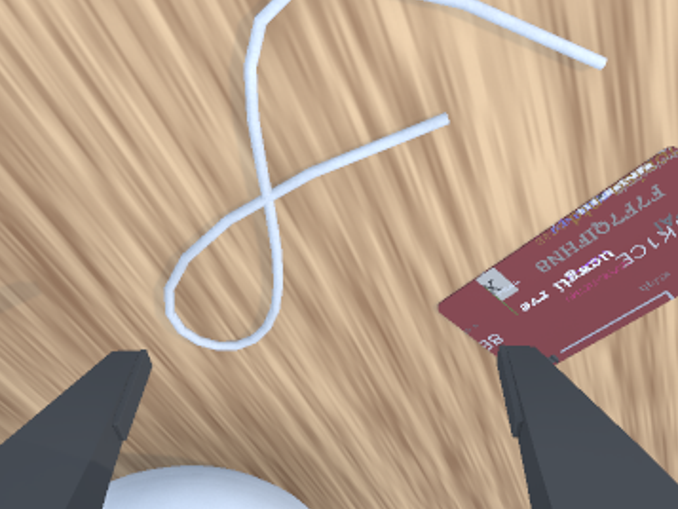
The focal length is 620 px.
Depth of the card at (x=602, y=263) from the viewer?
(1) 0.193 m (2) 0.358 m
(1)

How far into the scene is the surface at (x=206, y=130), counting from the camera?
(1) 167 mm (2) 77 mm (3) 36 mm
(1)

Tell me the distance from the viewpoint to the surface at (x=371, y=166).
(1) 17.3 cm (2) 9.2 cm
(1)

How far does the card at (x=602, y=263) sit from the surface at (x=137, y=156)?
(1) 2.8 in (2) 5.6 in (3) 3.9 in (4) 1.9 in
(2)

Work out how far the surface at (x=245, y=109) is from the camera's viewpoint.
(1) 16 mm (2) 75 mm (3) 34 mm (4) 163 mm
(4)

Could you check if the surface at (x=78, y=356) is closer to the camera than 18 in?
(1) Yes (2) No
(1)

